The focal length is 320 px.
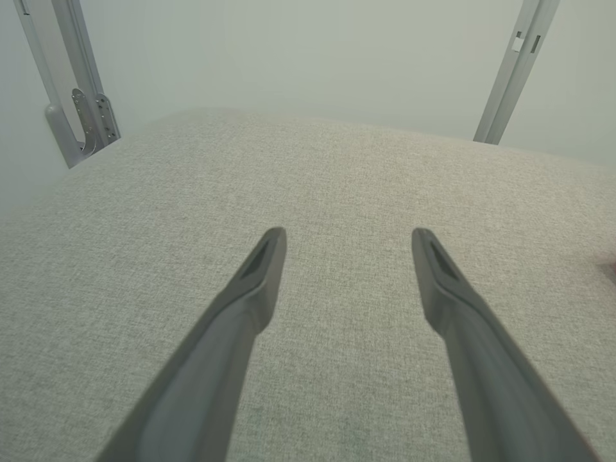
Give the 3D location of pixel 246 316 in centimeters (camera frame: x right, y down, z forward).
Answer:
(-1.5, 2.2, 8.2)

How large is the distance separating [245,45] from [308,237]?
0.577 metres

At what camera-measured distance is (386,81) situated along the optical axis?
2.133 feet

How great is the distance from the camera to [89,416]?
15.9cm

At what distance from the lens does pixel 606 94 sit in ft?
1.873

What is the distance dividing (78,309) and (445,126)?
2.410ft

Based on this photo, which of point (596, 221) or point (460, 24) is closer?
point (596, 221)

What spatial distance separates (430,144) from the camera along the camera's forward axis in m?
0.378

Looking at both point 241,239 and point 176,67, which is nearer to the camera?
point 241,239

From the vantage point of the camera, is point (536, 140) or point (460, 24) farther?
point (536, 140)

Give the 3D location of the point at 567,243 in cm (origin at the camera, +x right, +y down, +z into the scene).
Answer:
(22.3, 1.1, 24.6)

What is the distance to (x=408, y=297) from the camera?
20.5 centimetres

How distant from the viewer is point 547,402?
54 millimetres

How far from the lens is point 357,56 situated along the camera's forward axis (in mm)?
627

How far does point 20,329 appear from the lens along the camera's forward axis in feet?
0.615

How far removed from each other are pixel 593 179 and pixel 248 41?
64.9cm

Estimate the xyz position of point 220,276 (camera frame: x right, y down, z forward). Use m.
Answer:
(-0.057, 0.030, 0.215)

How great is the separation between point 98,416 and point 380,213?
22.2cm

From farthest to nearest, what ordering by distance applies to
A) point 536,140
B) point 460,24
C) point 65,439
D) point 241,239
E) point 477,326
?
1. point 536,140
2. point 460,24
3. point 241,239
4. point 65,439
5. point 477,326

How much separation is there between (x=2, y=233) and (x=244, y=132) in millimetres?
236

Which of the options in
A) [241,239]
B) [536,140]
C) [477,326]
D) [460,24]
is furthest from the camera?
[536,140]

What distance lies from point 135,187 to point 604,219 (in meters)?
0.447

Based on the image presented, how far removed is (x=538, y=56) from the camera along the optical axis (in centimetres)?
56.3
